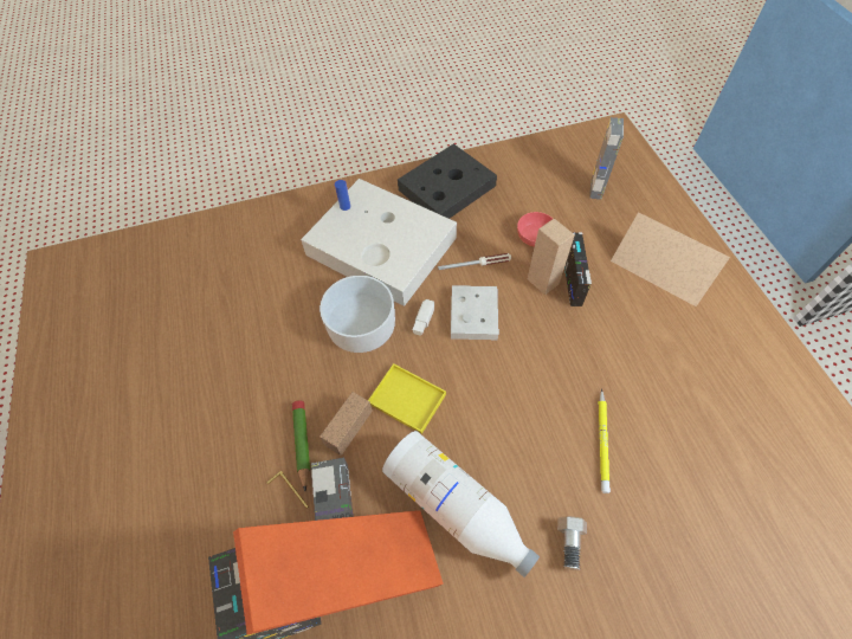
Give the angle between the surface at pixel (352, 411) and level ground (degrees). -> 1°.
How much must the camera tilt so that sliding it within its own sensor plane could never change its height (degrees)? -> 32°.
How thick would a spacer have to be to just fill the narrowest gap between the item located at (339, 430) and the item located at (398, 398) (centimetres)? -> 0.6cm.
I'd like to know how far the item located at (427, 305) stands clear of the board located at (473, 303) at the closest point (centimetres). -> 2.7cm.
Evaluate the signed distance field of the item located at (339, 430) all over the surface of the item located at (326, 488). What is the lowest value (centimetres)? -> 1.4cm.
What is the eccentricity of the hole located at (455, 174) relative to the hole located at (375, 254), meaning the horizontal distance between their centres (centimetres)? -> 23.4cm.
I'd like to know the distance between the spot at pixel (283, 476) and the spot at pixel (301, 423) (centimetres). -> 7.3cm.
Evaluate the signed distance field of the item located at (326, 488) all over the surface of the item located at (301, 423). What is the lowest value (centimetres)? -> 0.6cm.
